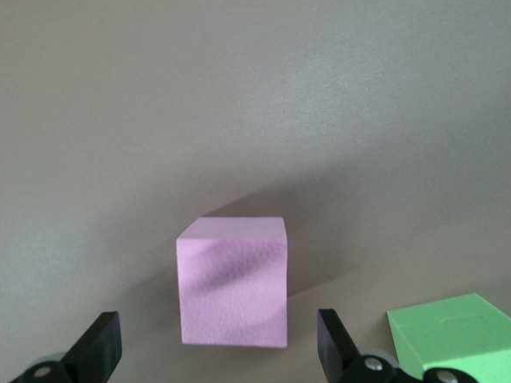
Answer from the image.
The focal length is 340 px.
which way in the cam pic up or down so the jaws face the pink block at pixel column 231, row 256
Use a full sentence. For the jaws to point directly at the pink block at pixel column 231, row 256, the camera frame direction is up.
Q: how far are the fingertips from the green block at pixel column 462, row 334 in millimeters? Use a full sentence. From the fingertips, the distance to the green block at pixel column 462, row 334 comes to 144 millimetres.
How far does the pink block at pixel column 231, row 256 sit to either side of the jaws in millimeters? Use a full sentence. The lateral offset of the pink block at pixel column 231, row 256 from the gripper fingertips is 6 millimetres to the right.
How far should the end effector advance along its axis to be level with the pink block at pixel column 231, row 256 in millimeters? Use a full sentence. Ignoring sideways offset, the pink block at pixel column 231, row 256 is ahead of the fingertips along the tool axis by 15 millimetres.
